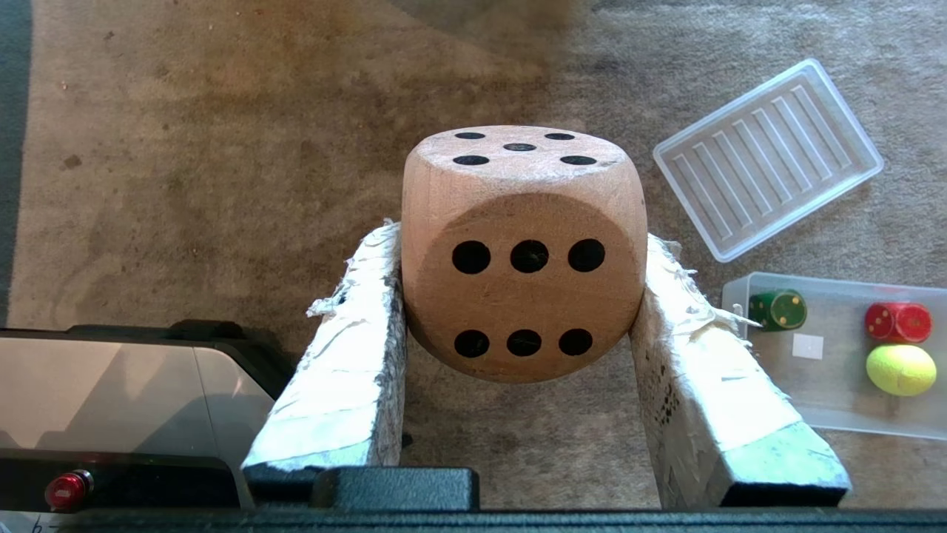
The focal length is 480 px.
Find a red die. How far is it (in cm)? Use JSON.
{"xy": [897, 323], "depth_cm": 60.9}
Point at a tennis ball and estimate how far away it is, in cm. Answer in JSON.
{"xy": [900, 370], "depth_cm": 60.0}
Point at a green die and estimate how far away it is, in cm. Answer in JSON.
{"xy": [776, 309], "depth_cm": 60.0}
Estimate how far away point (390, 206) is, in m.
0.663
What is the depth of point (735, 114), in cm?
66.6
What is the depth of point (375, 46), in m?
0.680
